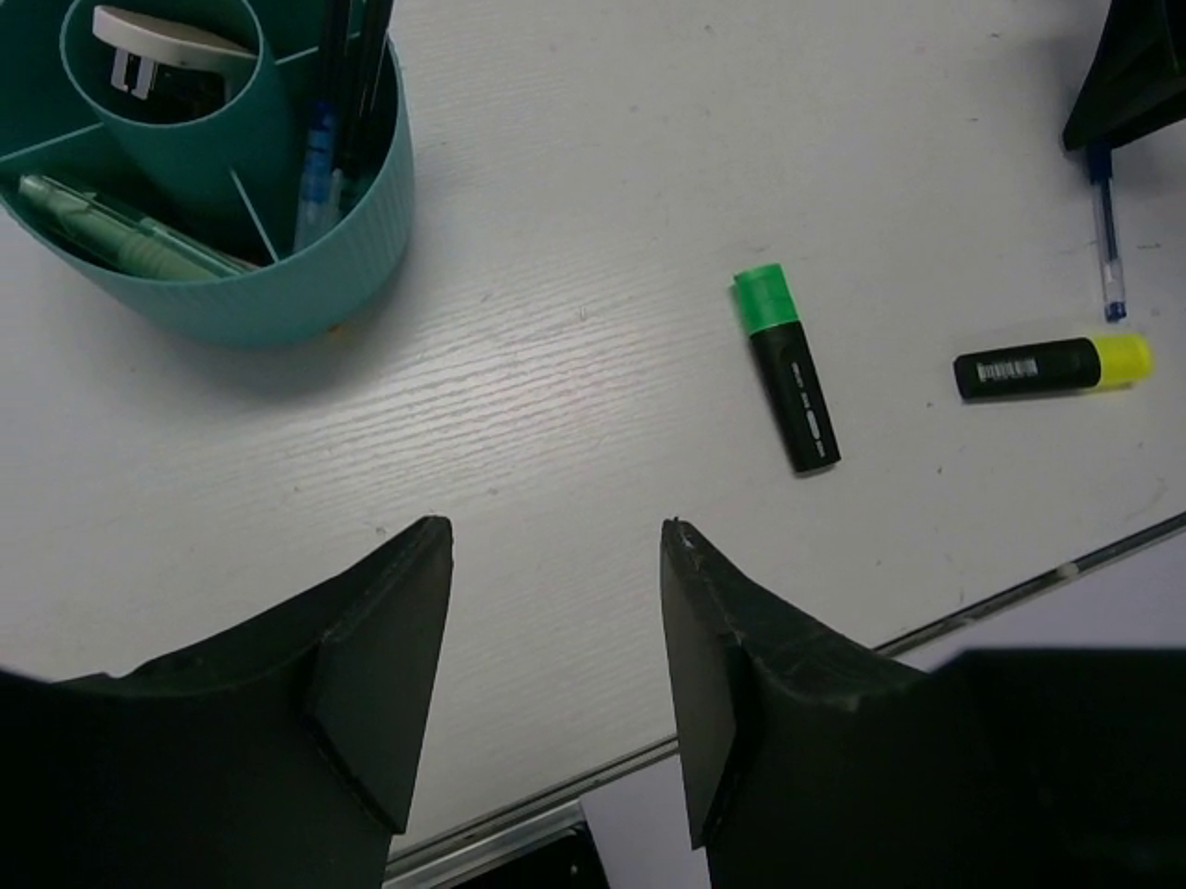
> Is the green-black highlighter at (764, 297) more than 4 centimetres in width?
no
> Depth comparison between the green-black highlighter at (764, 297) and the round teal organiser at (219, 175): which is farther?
the green-black highlighter
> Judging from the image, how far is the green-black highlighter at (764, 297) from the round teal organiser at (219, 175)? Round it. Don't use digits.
twenty-four centimetres
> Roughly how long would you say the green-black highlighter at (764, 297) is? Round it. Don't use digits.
eleven centimetres
